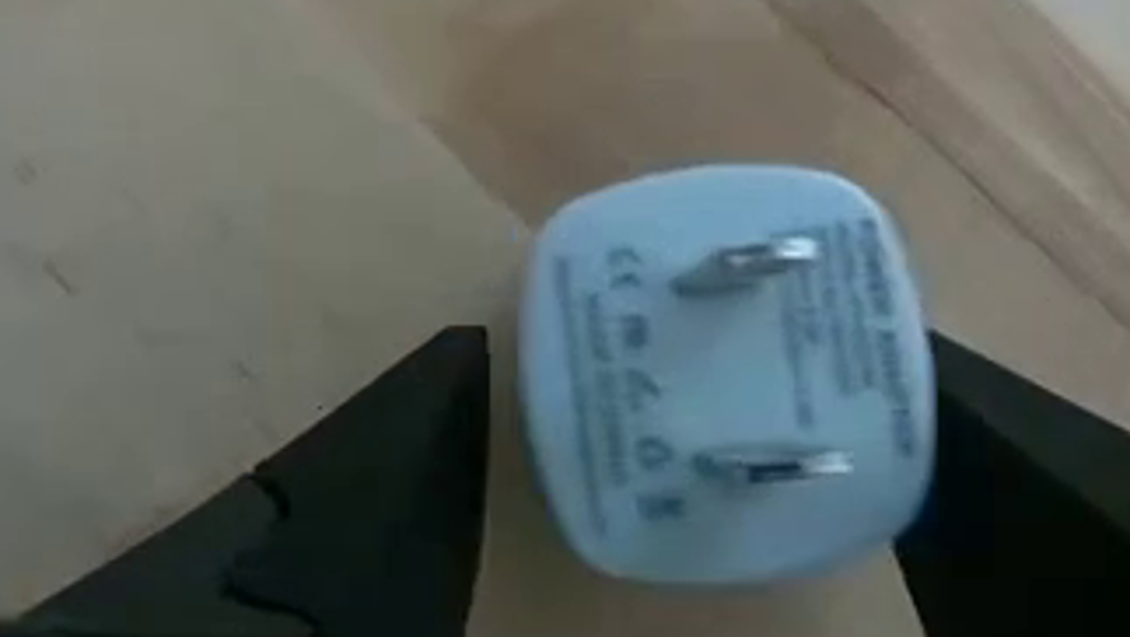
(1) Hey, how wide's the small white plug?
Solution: It measures about 1.2 inches.
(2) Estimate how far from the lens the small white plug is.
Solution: Its depth is about 3.3 inches.
